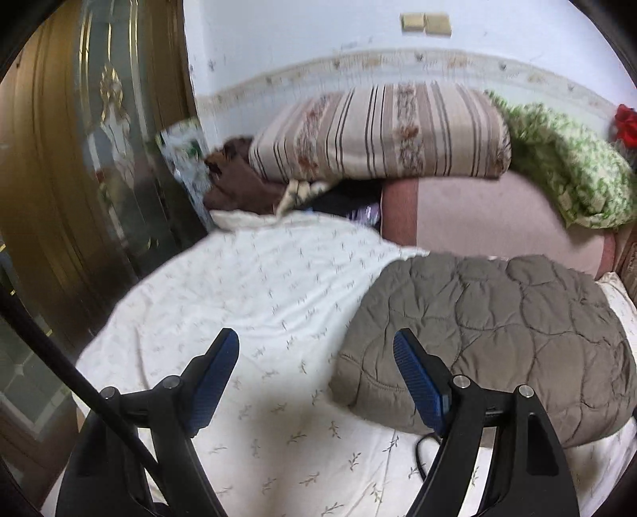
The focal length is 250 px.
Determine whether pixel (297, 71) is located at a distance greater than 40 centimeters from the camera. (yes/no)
Yes.
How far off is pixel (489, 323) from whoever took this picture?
About 23.1 centimeters.
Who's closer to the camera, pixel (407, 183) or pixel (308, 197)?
Pixel (407, 183).
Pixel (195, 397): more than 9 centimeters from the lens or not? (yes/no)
No.
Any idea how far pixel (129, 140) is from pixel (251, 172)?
About 58.8 centimeters.
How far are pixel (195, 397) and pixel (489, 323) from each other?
About 29.5 centimeters.
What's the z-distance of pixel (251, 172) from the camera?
About 68.6 centimeters.
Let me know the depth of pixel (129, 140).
About 66.3 centimeters.
